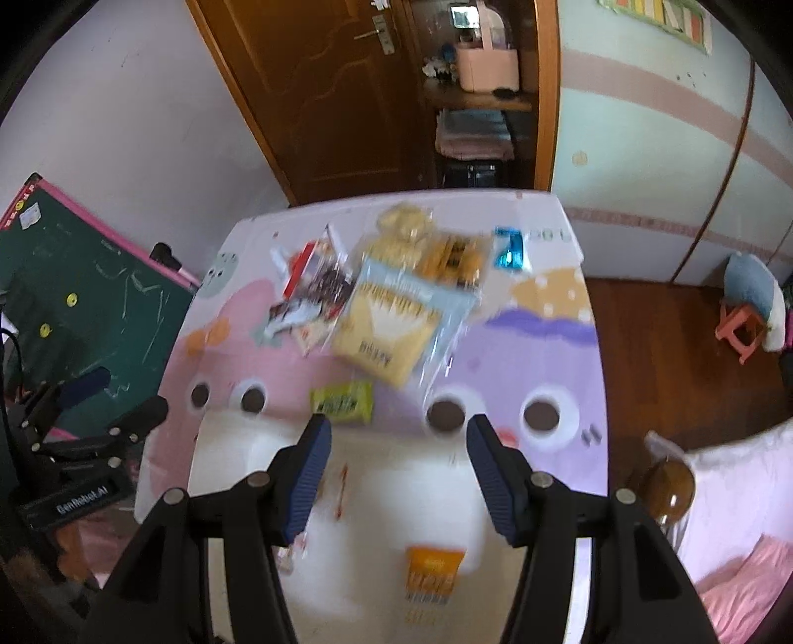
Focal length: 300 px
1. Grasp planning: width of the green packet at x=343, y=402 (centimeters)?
4.4 cm
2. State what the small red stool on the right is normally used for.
It is normally used for sitting on.
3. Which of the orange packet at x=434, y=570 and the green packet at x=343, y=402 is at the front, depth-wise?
the orange packet
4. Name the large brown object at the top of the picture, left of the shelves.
It is a brown door with a metal handle.
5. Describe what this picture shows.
Two dark gripper fingers reach over a table with a colourful cartoon-patterned surface, a white container and an assortment of packets, in a room with a wooden door and a green board.
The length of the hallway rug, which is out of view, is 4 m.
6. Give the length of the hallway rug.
4 m
